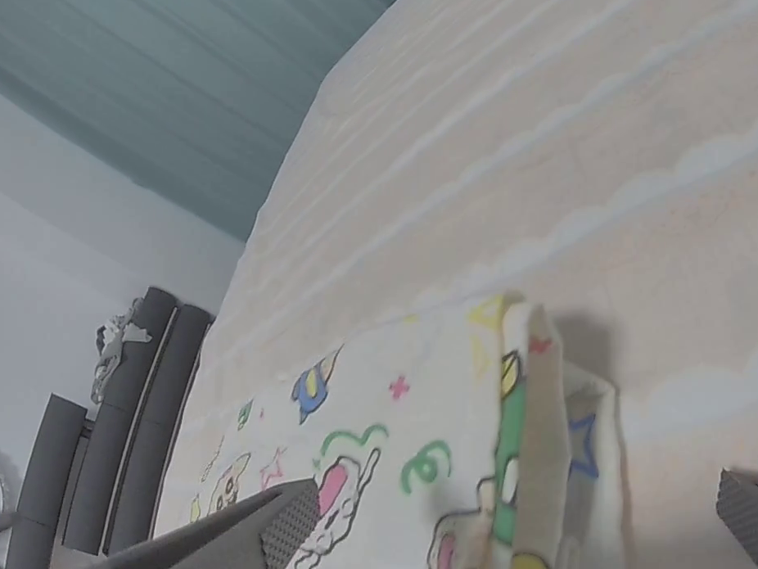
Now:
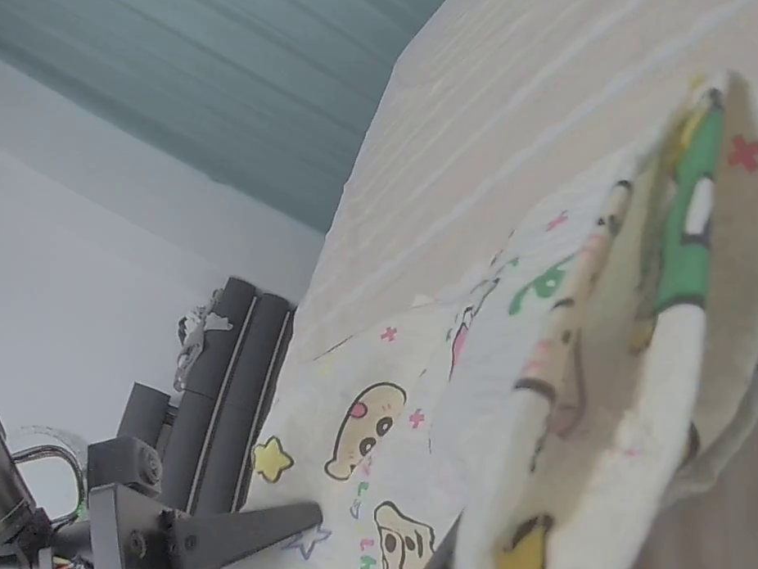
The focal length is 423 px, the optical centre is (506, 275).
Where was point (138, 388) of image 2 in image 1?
[55, 400]
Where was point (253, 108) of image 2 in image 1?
[181, 114]
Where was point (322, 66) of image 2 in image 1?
[253, 76]
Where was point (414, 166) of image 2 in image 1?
[312, 212]
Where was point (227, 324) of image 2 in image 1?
[145, 336]
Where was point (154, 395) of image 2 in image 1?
[71, 407]
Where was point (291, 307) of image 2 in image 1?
[208, 322]
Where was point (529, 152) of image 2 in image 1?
[393, 229]
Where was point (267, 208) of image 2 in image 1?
[191, 216]
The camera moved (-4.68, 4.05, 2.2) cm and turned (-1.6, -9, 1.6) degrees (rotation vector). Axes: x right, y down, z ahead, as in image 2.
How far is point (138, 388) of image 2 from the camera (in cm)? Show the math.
In image 1: (55, 400)
Lens distortion: too large to triangulate
Depth ≈ 134.6 cm
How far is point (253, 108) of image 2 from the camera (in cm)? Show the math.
In image 1: (181, 114)
Lens distortion: too large to triangulate
Depth ≈ 165.2 cm
